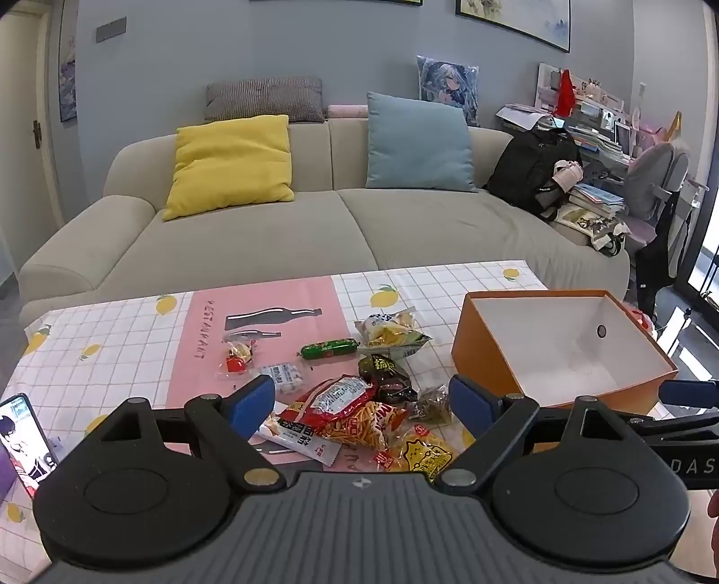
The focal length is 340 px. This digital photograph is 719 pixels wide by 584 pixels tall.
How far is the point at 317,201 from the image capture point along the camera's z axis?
106.2 centimetres

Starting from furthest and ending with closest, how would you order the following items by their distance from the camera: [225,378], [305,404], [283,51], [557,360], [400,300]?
[283,51]
[400,300]
[557,360]
[225,378]
[305,404]

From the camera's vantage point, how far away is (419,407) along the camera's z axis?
0.400m

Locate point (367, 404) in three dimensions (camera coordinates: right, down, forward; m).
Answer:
(0.006, 0.119, 0.377)

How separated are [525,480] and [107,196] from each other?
1.536 m

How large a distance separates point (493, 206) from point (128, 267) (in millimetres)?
1140

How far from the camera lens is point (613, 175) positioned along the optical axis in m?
1.092

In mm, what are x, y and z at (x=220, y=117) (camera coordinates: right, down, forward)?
(-566, -731, 1106)

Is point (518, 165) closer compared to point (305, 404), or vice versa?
point (305, 404)

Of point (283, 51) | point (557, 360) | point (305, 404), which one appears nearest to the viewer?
point (305, 404)

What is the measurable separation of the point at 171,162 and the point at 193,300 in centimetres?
82.3

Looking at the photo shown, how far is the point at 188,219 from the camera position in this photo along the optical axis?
3.058 feet

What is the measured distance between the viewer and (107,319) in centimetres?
53.9

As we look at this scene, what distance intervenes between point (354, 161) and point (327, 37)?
61.7 cm

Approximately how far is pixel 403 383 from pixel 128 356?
0.451 m

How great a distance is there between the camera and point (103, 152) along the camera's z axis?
1.103 meters

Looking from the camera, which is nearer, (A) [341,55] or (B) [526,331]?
(B) [526,331]

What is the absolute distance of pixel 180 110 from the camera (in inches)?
44.59

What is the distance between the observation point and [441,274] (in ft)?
2.362

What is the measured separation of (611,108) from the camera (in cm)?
132.5

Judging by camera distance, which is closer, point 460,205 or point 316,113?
point 460,205

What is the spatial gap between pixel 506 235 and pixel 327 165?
73.6 centimetres

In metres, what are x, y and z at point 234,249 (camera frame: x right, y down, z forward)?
(-0.313, -0.126, 0.768)
